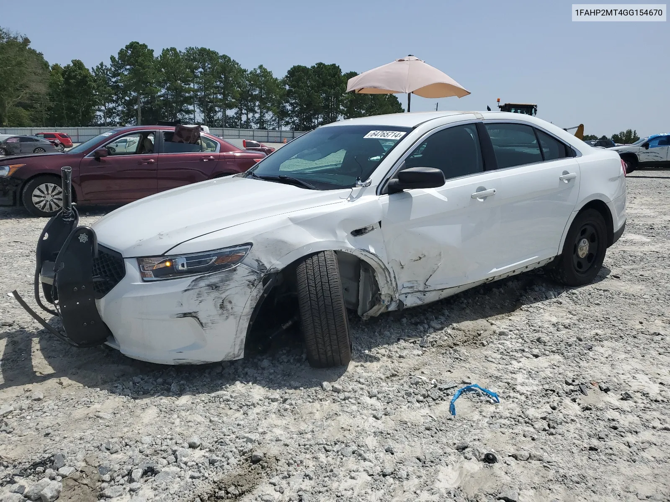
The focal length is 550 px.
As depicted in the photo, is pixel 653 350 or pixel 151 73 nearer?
pixel 653 350

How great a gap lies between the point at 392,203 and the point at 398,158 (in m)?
0.36

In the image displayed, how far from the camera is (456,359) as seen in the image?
11.8ft

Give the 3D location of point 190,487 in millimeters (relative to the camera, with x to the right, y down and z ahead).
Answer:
(-617, 1012, 2342)

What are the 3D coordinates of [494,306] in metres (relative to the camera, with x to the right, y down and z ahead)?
(1.34, 0.46, 4.62)

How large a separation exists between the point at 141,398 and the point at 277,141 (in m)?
47.9

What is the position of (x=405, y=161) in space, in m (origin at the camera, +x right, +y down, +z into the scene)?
(0.48, -0.61, 3.73)

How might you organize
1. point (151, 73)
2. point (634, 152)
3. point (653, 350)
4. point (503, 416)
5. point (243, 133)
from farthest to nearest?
point (151, 73) → point (243, 133) → point (634, 152) → point (653, 350) → point (503, 416)

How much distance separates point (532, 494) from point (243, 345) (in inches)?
64.8

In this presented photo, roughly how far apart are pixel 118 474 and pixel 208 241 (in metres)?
1.20

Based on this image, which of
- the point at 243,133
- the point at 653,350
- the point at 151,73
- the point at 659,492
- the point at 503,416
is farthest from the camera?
the point at 151,73

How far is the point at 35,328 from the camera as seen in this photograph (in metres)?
3.97

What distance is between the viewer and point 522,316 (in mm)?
4344

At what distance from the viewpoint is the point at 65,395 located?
9.97ft

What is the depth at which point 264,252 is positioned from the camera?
3.04 meters

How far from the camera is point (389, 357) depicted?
3.61 meters

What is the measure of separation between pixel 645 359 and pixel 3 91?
74.7 metres

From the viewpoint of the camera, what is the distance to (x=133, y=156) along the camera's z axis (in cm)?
906

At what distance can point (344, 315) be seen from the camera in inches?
126

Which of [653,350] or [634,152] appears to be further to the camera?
[634,152]

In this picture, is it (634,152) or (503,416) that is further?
(634,152)

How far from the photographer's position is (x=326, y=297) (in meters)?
3.14

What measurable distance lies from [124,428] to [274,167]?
2236 millimetres
